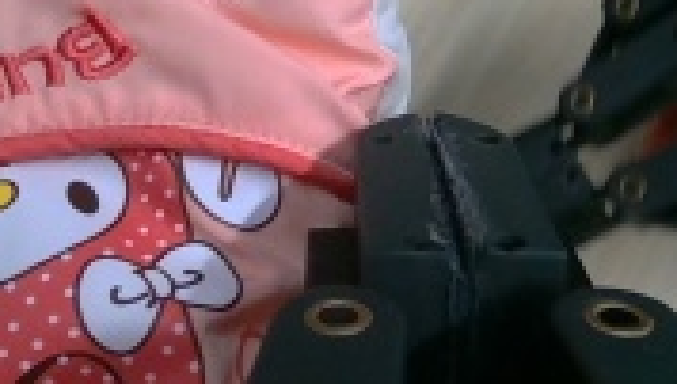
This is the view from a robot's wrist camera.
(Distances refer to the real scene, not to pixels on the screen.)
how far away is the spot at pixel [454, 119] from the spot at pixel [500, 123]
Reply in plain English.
Measured point to point, the spot at pixel [500, 123] and the spot at pixel [454, 119] are 11.8 cm apart.
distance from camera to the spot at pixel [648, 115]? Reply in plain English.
From the viewpoint of this photo, the spot at pixel [648, 115] is 17.2 cm away.
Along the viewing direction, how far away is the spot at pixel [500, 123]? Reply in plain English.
From where the picture was taken, the spot at pixel [500, 123] is about 23.5 cm away.
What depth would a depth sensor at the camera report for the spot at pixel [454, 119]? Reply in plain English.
The spot at pixel [454, 119] appears at a camera distance of 12.1 cm.
